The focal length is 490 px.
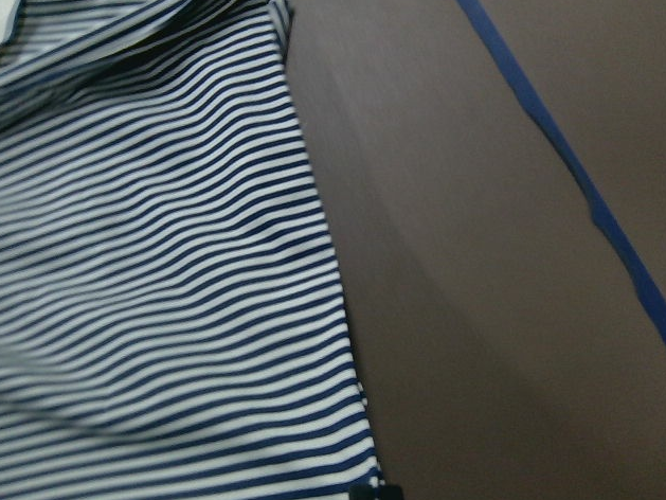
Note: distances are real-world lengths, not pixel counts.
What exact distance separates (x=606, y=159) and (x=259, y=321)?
0.185 m

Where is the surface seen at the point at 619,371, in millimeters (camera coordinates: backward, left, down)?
(-217, -128, 54)

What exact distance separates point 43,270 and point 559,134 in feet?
0.885

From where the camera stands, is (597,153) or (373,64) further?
(373,64)

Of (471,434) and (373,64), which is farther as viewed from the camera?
(373,64)

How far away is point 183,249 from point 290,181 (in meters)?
0.064

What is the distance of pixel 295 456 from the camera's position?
21.5 centimetres

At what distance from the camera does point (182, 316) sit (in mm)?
244

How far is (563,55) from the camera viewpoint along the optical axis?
249 millimetres

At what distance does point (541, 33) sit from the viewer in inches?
9.93

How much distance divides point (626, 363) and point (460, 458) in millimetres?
85

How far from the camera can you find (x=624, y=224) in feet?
0.752

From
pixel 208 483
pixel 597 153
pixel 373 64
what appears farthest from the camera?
pixel 373 64

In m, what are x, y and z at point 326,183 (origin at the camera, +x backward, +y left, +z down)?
(-0.248, 0.003, -0.034)

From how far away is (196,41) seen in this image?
272 millimetres

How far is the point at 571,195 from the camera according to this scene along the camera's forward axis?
235 mm

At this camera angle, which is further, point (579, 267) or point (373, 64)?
point (373, 64)

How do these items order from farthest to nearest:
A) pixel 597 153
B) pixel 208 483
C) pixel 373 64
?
1. pixel 373 64
2. pixel 597 153
3. pixel 208 483

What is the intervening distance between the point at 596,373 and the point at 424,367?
2.99 inches

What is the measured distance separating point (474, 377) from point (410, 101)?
0.140 metres

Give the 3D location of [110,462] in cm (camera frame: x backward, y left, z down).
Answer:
(-22.4, 10.2, 9.7)

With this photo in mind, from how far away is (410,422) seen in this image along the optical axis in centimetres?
22.2

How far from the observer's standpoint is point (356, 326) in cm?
23.3
